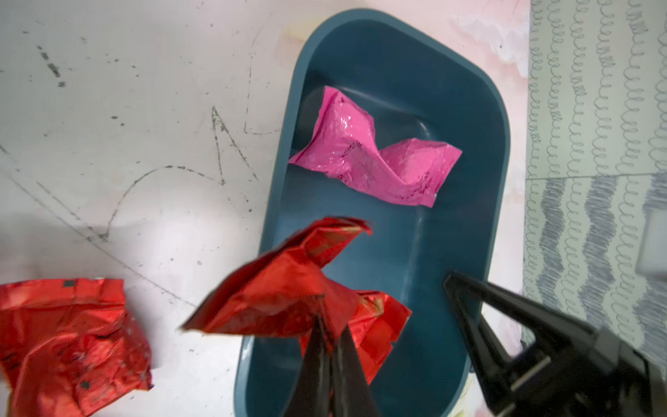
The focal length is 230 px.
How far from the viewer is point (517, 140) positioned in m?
0.349

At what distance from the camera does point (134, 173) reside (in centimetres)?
14.1

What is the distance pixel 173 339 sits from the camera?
154 millimetres

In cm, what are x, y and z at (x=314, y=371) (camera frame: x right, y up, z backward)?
(-0.4, -4.6, -6.8)

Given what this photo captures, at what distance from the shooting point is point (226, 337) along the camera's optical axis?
17.0 centimetres

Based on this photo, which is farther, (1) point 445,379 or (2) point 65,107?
(1) point 445,379

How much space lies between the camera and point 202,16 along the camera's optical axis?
155mm

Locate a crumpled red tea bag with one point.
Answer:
[278, 292]

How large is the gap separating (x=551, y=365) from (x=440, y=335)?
77 millimetres

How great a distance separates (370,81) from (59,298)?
22.3 centimetres

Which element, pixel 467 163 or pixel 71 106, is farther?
pixel 467 163

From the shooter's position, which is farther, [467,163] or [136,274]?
[467,163]

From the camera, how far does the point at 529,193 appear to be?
430 mm

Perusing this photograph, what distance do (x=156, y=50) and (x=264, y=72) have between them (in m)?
0.066

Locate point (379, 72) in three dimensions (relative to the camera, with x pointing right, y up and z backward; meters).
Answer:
(0.040, 0.095, -0.182)

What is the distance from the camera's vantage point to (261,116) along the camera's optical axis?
175 mm

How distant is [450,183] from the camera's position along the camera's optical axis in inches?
8.82

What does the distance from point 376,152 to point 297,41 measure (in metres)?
0.109
